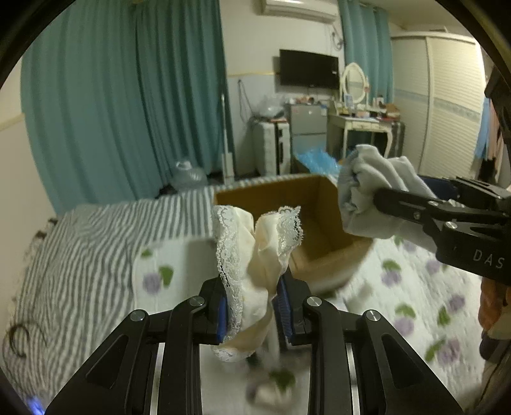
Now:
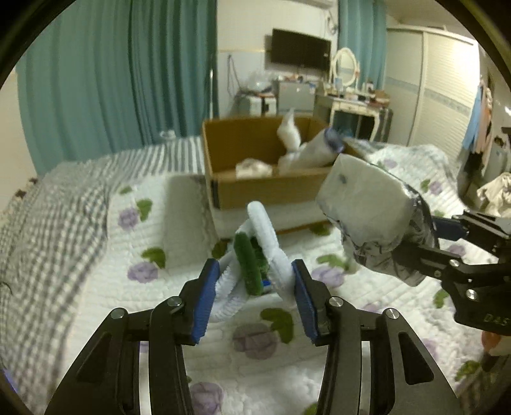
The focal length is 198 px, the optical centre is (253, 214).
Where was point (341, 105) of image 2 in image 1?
[353, 124]
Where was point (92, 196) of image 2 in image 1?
[115, 257]
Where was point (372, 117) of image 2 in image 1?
[385, 133]
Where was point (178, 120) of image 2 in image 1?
[193, 149]
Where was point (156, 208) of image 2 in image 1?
[177, 275]
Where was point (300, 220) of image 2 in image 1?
hidden
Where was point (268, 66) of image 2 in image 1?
[278, 89]
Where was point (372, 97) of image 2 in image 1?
[384, 112]
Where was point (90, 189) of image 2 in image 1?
[112, 248]
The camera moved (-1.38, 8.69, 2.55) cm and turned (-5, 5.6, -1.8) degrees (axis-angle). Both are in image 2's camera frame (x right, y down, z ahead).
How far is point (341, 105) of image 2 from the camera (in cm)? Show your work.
Match in image 1: (353, 124)
Lens distortion: too large to triangulate
Depth: about 169.0 cm
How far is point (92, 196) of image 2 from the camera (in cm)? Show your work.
Match in image 1: (115, 257)
Lens distortion: too large to triangulate
Depth: about 29.4 cm
